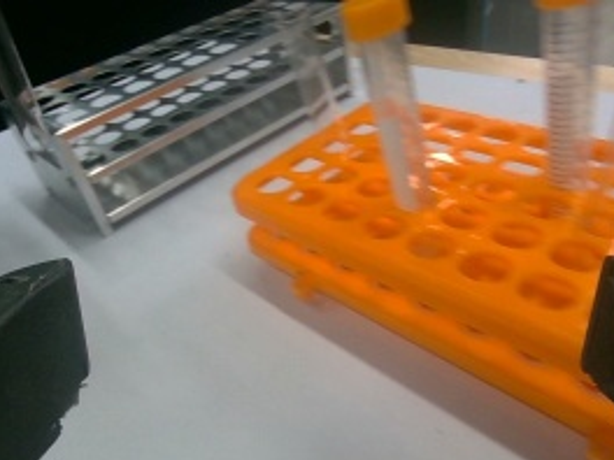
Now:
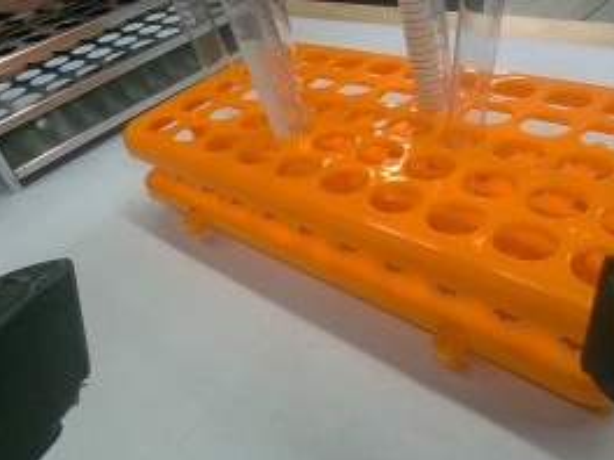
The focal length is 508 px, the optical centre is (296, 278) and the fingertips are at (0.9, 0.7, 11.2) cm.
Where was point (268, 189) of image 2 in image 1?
[383, 260]
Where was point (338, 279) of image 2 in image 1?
[470, 365]
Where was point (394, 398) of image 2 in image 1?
out of view
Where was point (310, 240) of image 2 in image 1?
[434, 317]
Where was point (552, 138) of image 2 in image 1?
out of view
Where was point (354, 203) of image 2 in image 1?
[483, 284]
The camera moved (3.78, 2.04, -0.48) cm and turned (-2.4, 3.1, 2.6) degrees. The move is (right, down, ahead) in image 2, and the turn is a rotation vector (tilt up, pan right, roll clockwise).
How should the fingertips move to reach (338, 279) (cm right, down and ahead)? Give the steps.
Match in image 1: (470, 365)
Lens distortion: small
Without the rotation = (470, 365) rotated by (2.4, -3.1, -2.6) degrees = (442, 335)
Parallax in x = 442 - 338 = 104 px
Pixels from centre = 442 - 296 = 146 px
Depth = (focal length × move right - pixels from centre × move ahead) / parallax = (508 × 3.78 - 146 × (-0.48)) / 104 = (1920.24 - (-70.08)) / 104 = 1990.32 / 104 = 19.1 cm
Right of the camera = (x - centre x) × depth / focal length = (338 - 296) × 19.1 / 508 = 1.6 cm
Down from the camera = (y - centre y) × depth / focal length = (279 - 278) × 19.1 / 508 = 0.0 cm
From the fingertips = (right, down, depth) - fingertips = (1.6, 0.0, 19.1) - (0.9, 0.7, 11.2) = (0.7, -0.7, 7.9) cm
Would the fingertips close on that exact spot? no
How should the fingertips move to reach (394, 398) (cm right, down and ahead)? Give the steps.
Match in image 1: out of view, so can't triangulate
Depth ≈ 17.4 cm
Right of the camera = (x - centre x) × depth / focal length = (394 - 296) × 17.4 / 508 = 3.4 cm
Down from the camera = (y - centre y) × depth / focal length = (398 - 278) × 17.4 / 508 = 4.1 cm
From the fingertips = (right, down, depth) - fingertips = (3.4, 4.1, 17.4) - (0.9, 0.7, 11.2) = (2.5, 3.4, 6.2) cm
Would the fingertips close on that exact spot? no
